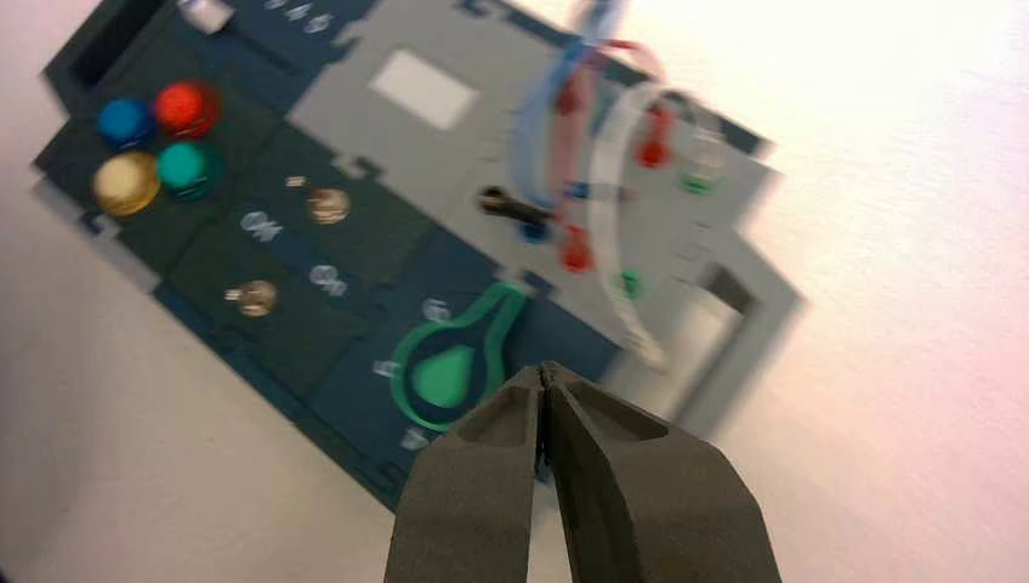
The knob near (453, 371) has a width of 0.023 metres.
